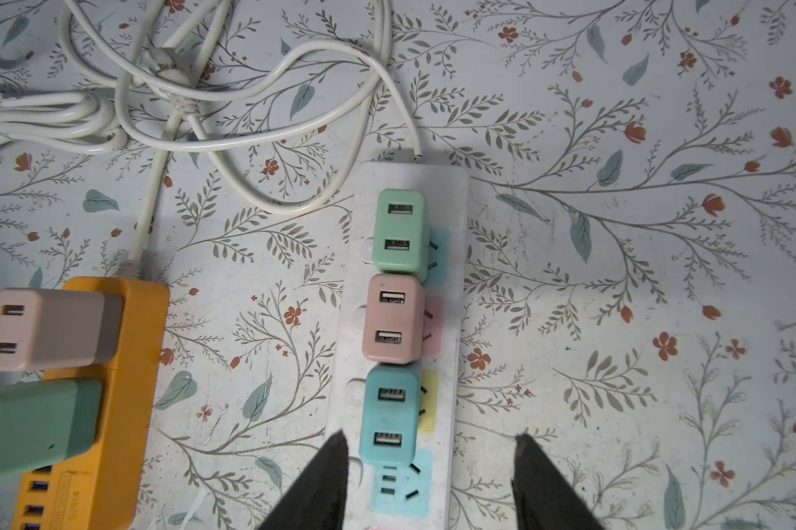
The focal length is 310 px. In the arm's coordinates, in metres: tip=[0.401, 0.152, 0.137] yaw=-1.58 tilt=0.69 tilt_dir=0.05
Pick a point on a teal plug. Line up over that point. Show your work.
Teal plug: at (389, 416)
Going straight down, the gripper lands at: (436, 399)
Gap right in the image ≈ -0.020 m
Gap up in the image ≈ 0.000 m
Image right, in the arm's axes = (cos(yaw), sin(yaw)) = (cos(-1.58), sin(-1.58)) = (-0.009, -1.000)
Image up, in the arm's axes = (-sin(yaw), cos(yaw)) = (1.000, -0.009)
Move = gap right × image right + gap up × image up = -0.020 × (-0.009, -1.000) + 0.000 × (1.000, -0.009) = (0.000, 0.020) m
Target = tip + move = (0.401, 0.152) + (0.000, 0.020) = (0.401, 0.172) m
Length of the move = √(0.000² + 0.020²) = 0.02000 m
Lined up already (within 0.02 m)? 0.02000 ≥ 0.02, so no
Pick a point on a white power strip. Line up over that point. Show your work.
White power strip: at (350, 310)
Going straight down, the gripper lands at: (436, 399)
Gap right in the image ≈ -0.054 m
Gap up in the image ≈ 0.051 m
Image right, in the arm's axes = (cos(yaw), sin(yaw)) = (cos(-1.58), sin(-1.58)) = (-0.009, -1.000)
Image up, in the arm's axes = (-sin(yaw), cos(yaw)) = (1.000, -0.009)
Move = gap right × image right + gap up × image up = -0.054 × (-0.009, -1.000) + 0.051 × (1.000, -0.009) = (0.051, 0.054) m
Target = tip + move = (0.401, 0.152) + (0.051, 0.054) = (0.452, 0.206) m
Length of the move = √(0.051² + 0.054²) = 0.074 m
Lined up already (within 0.02 m)? 0.074 ≥ 0.02, so no
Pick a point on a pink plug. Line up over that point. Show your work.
Pink plug: at (392, 319)
Going straight down, the gripper lands at: (436, 399)
Gap right in the image ≈ -0.019 m
Gap up in the image ≈ 0.041 m
Image right, in the arm's axes = (cos(yaw), sin(yaw)) = (cos(-1.58), sin(-1.58)) = (-0.009, -1.000)
Image up, in the arm's axes = (-sin(yaw), cos(yaw)) = (1.000, -0.009)
Move = gap right × image right + gap up × image up = -0.019 × (-0.009, -1.000) + 0.041 × (1.000, -0.009) = (0.041, 0.019) m
Target = tip + move = (0.401, 0.152) + (0.041, 0.019) = (0.442, 0.171) m
Length of the move = √(0.041² + 0.019²) = 0.045 m
Lined up already (within 0.02 m)? 0.045 ≥ 0.02, so no
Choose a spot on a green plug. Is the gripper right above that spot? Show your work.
Green plug: at (400, 229)
Going straight down, the gripper lands at: (436, 399)
Gap right in the image ≈ -0.017 m
Gap up in the image ≈ 0.083 m
Image right, in the arm's axes = (cos(yaw), sin(yaw)) = (cos(-1.58), sin(-1.58)) = (-0.009, -1.000)
Image up, in the arm's axes = (-sin(yaw), cos(yaw)) = (1.000, -0.009)
Move = gap right × image right + gap up × image up = -0.017 × (-0.009, -1.000) + 0.083 × (1.000, -0.009) = (0.083, 0.016) m
Target = tip + move = (0.401, 0.152) + (0.083, 0.016) = (0.484, 0.168) m
Length of the move = √(0.083² + 0.016²) = 0.085 m
Lined up (within 0.02 m)? 0.085 ≥ 0.02, so no
